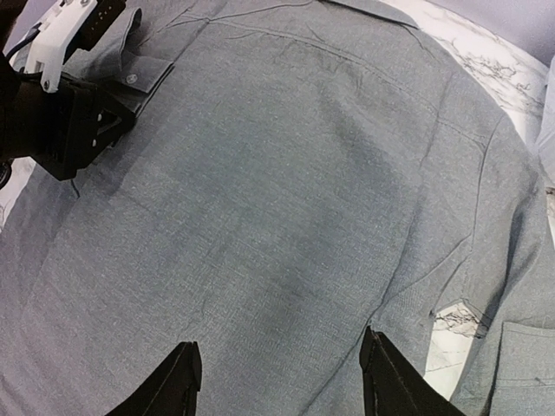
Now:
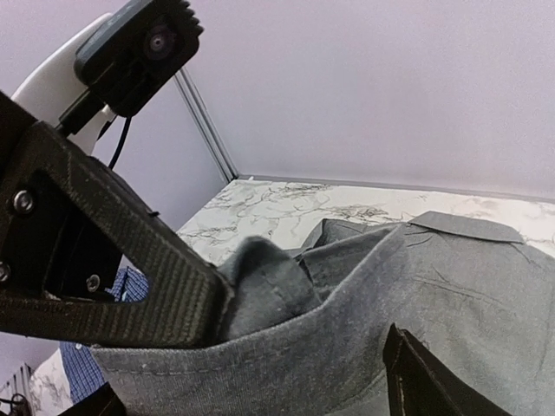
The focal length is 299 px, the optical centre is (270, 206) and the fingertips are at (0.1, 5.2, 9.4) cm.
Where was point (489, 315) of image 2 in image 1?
[369, 83]
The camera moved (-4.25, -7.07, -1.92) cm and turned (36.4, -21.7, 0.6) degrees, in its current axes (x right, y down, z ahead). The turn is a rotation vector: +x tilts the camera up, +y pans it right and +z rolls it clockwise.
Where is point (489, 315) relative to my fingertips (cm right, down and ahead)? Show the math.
In image 1: (369, 83)
Lens distortion: too large to triangulate
Depth: about 23.4 cm
Right of the camera: about 22.4 cm
Down from the camera: about 11.1 cm
From the fingertips = (right, down, depth) - fingertips = (22.4, 11.1, 23.4) - (0.1, 5.2, 9.4) = (22.3, 5.9, 14.0) cm
Between the fingers? no
